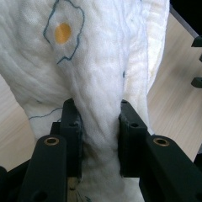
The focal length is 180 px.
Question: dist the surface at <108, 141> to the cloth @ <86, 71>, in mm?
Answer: It comes to 34 millimetres.

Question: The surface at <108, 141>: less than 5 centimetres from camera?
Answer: no

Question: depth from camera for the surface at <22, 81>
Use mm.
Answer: Close to 93 millimetres.

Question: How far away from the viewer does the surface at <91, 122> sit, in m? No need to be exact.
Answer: It's about 0.08 metres away.

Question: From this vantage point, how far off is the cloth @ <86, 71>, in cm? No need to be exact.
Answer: That's 8 centimetres.

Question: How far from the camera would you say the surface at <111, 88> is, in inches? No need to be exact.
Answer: Close to 3 inches.

